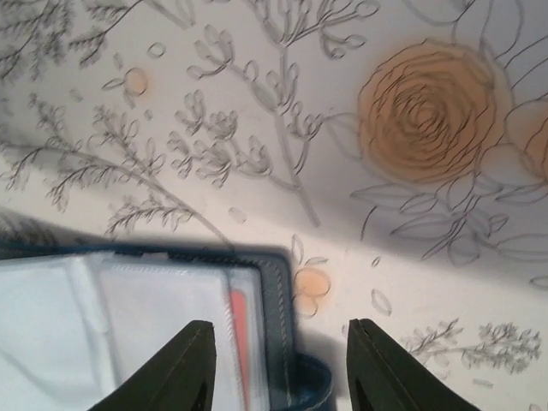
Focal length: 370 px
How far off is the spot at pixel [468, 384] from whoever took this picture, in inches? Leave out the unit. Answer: 4.8
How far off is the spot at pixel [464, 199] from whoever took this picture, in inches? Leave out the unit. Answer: 4.1
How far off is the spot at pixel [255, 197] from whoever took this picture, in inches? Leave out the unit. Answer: 5.0
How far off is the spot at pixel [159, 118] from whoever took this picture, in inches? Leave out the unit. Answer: 5.1
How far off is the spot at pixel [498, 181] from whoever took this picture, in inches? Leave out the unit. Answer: 4.0
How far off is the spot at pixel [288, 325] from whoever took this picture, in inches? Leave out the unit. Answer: 5.3
